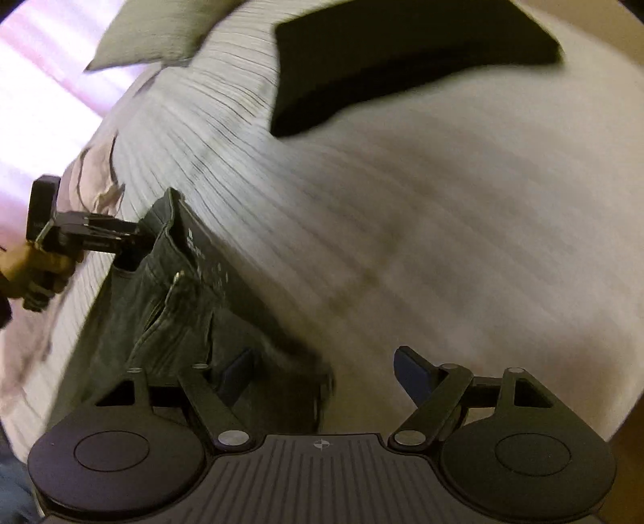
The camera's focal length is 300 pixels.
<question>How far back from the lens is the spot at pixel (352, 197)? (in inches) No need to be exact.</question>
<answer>Close to 8 in.</answer>
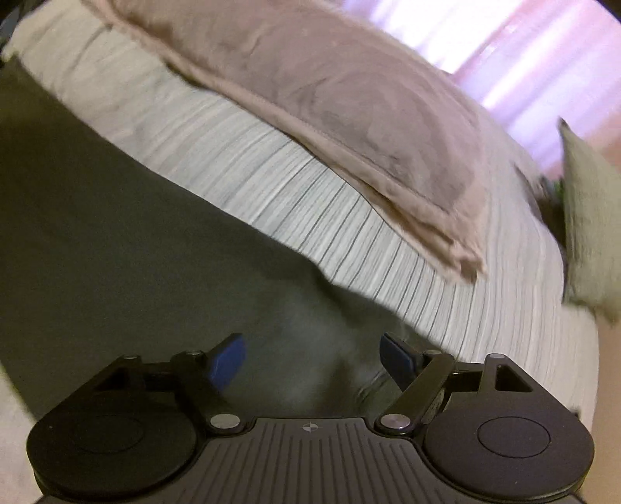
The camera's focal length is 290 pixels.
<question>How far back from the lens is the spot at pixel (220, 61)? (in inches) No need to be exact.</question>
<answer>Close to 12 in.</answer>
